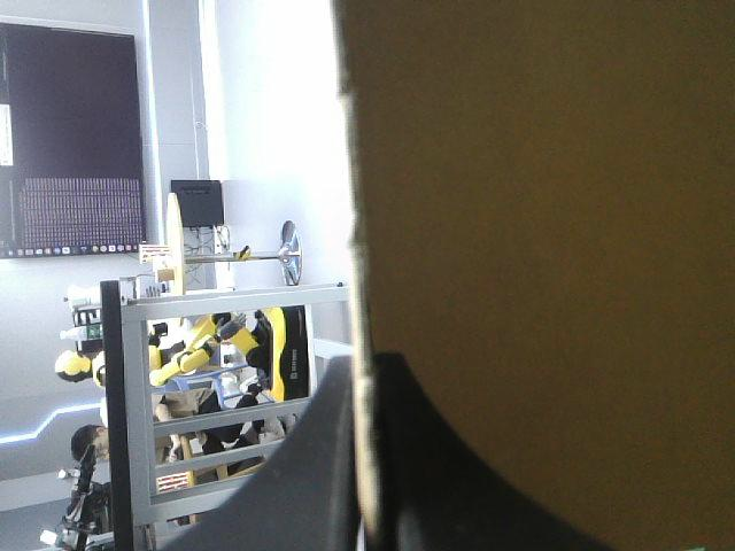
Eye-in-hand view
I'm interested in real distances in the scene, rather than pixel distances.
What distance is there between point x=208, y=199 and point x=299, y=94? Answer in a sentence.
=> Point x=299, y=94 lies at a distance from point x=208, y=199 of about 1.86 m.
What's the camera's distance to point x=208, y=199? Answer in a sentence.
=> In this image, the depth of point x=208, y=199 is roughly 4.56 m.
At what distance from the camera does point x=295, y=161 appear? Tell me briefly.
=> The camera sees point x=295, y=161 at a depth of 3.10 m.
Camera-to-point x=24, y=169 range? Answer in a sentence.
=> In this image, the depth of point x=24, y=169 is roughly 4.33 m.
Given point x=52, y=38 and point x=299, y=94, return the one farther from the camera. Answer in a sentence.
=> Between point x=52, y=38 and point x=299, y=94, the greater distance from the camera belongs to point x=52, y=38.
